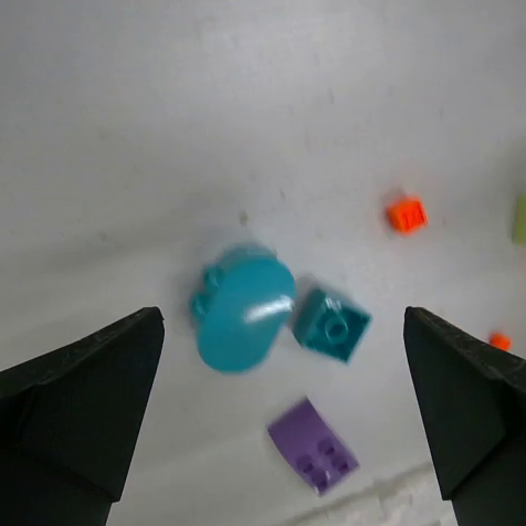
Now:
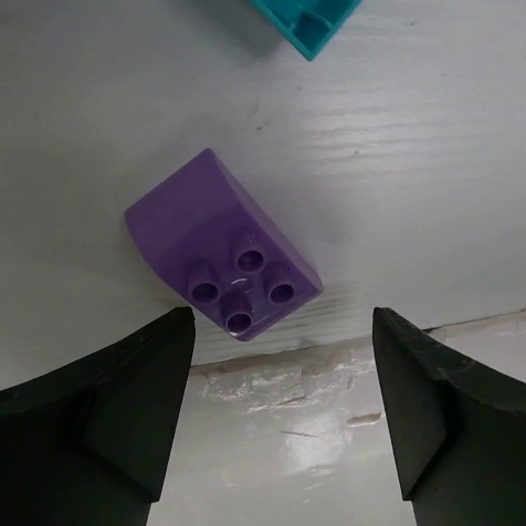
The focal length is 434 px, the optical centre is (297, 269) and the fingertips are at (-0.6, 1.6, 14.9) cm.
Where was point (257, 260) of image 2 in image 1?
[331, 450]
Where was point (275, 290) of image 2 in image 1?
[339, 467]
